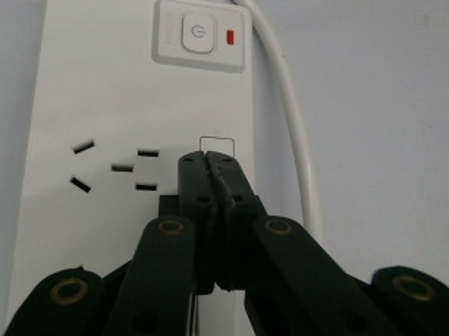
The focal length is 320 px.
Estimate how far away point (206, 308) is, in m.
0.111
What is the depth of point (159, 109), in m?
0.123
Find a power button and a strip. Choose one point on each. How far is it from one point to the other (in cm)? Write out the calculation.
Power button: at (195, 35), depth: about 13.0 cm
Strip: at (109, 88), depth: about 12.1 cm
Gap across the image: about 4.1 cm
Depth gap = 13.0 - 12.1 = 0.9 cm
Total distance = sqrt(gap across the image^2 + depth gap^2) = sqrt(4.1^2 + 0.9^2) = 4.2 cm
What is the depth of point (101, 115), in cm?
11.8
